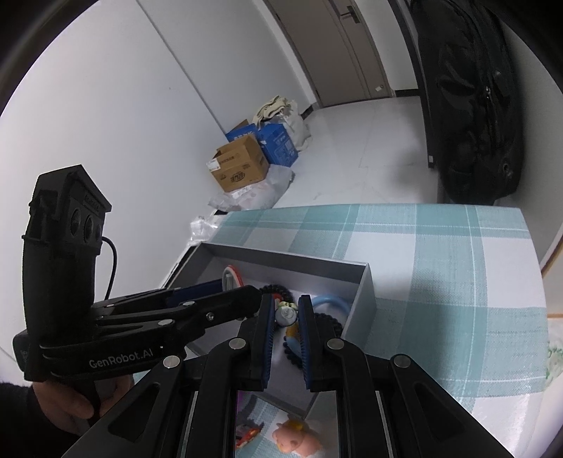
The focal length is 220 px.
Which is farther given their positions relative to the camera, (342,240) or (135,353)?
(342,240)

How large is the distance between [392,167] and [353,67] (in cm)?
152.6

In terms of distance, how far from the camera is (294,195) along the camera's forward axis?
111.6cm

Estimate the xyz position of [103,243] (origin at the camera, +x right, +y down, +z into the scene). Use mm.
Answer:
(-813, -3, 706)

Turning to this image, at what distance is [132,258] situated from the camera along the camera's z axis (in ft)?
2.737

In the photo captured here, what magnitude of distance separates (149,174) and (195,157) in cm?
29.6

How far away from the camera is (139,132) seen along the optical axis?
766mm

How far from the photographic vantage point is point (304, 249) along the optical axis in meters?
0.247

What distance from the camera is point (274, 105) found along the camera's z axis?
1167 mm

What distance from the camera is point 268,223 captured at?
30.5cm

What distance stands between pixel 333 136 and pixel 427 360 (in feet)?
5.265

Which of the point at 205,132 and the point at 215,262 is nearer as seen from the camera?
the point at 215,262

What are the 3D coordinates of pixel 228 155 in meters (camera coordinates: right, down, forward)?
(-0.293, -0.452, 1.006)

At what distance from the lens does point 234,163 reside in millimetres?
1034

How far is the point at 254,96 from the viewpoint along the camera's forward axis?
1.381 meters

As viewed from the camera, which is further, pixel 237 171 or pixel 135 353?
pixel 237 171

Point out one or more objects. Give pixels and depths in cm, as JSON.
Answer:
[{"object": "box", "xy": [366, 302], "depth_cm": 12.8}, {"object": "small round charm", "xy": [286, 315], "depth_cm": 11.6}]

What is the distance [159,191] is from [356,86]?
2.097m
